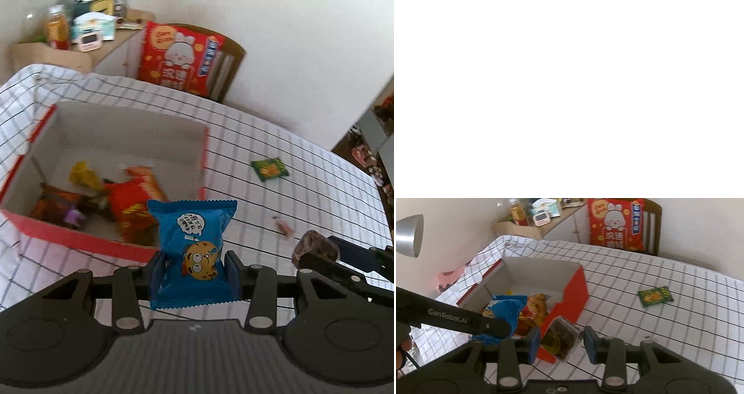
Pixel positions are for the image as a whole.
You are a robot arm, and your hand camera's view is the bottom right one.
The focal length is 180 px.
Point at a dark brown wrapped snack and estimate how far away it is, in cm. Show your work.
Position in the image: (562, 338)
Edges: (548, 328), (575, 347)
Apparent size = √((575 − 548)² + (347 − 328)²) = 33 px
Real size ≈ 2.7 cm
Depth = focal length × real size / apparent size = 180 × 2.7 / 33 = 14.7 cm
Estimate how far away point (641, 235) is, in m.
1.003
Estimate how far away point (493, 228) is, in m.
0.914
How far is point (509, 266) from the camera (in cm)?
53.9
